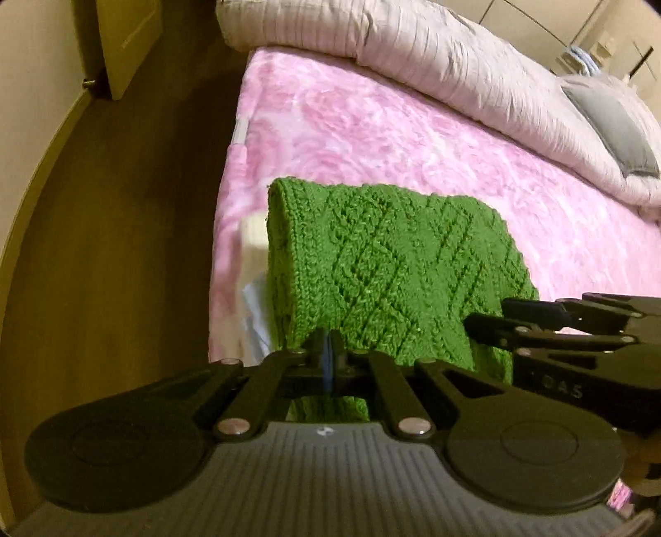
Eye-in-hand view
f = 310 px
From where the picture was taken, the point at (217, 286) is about 25.2 cm away.
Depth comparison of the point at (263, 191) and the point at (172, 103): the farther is the point at (172, 103).
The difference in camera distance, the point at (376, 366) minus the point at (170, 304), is -64.9 cm.
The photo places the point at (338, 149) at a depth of 35.3 cm.
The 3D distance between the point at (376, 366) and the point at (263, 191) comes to 24.7 cm.
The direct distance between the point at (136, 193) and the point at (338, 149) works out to 77.1 cm.
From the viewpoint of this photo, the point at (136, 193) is 82.1 cm away.
